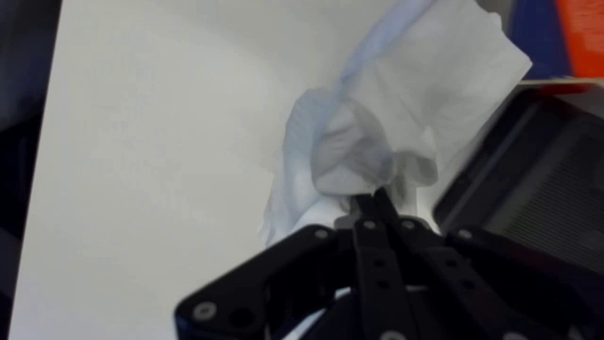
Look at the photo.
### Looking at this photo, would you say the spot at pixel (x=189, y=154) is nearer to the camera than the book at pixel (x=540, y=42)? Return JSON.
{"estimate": false}

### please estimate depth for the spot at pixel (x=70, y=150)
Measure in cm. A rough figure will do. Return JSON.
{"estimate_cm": 32}

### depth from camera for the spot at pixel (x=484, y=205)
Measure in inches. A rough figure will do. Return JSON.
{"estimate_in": 10}

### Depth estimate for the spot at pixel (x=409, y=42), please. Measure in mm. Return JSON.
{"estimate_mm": 134}

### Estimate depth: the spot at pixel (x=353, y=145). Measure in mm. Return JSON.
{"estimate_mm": 143}

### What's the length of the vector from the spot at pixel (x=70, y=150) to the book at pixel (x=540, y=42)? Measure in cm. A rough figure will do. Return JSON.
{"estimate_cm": 38}

